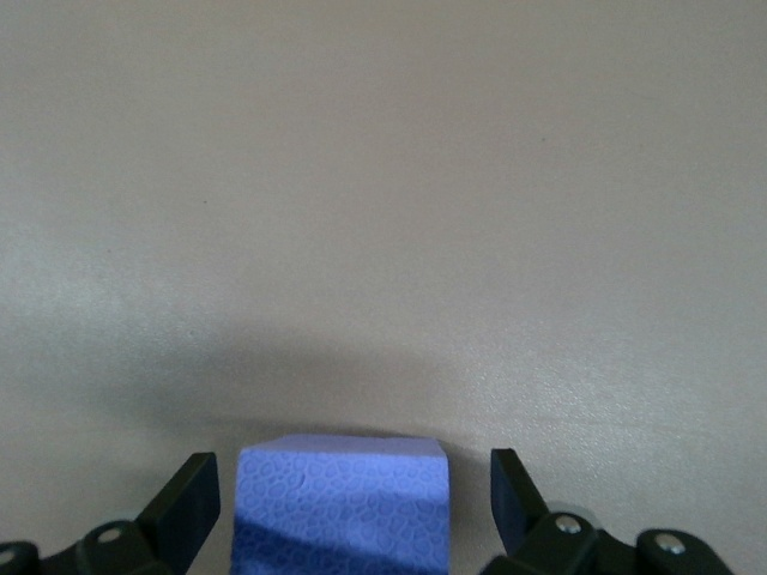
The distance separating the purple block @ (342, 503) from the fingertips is four centimetres.
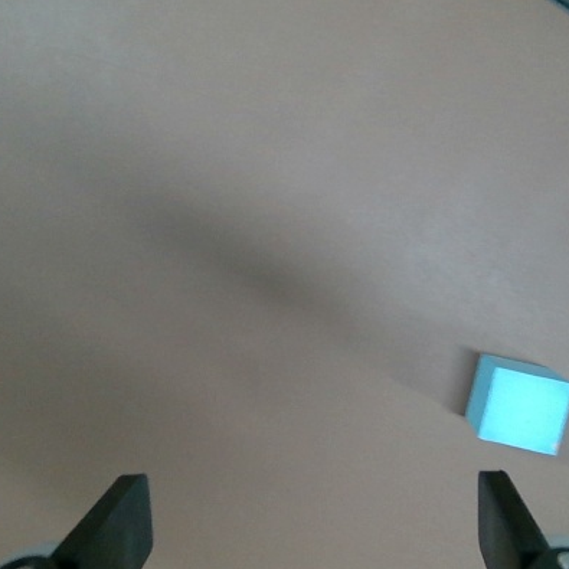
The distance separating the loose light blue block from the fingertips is thirty centimetres.
